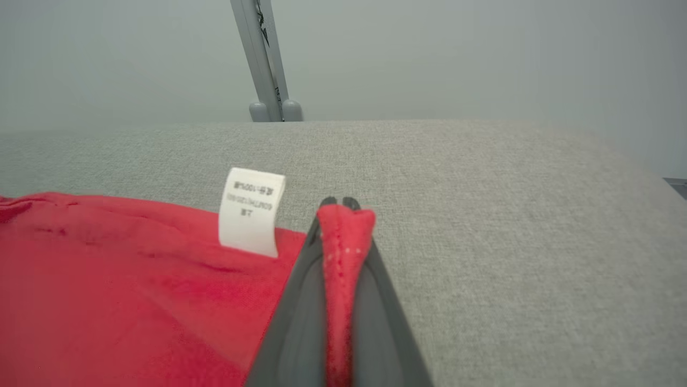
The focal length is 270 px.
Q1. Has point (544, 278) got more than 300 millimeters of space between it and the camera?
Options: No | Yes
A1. No

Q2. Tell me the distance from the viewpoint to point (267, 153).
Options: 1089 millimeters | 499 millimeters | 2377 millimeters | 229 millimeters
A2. 229 millimeters

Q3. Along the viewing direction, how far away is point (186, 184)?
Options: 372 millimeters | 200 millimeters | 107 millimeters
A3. 200 millimeters

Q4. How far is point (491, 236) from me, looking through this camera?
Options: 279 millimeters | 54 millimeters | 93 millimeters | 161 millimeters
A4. 161 millimeters

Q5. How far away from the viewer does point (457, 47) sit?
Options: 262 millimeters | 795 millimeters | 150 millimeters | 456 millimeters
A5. 456 millimeters

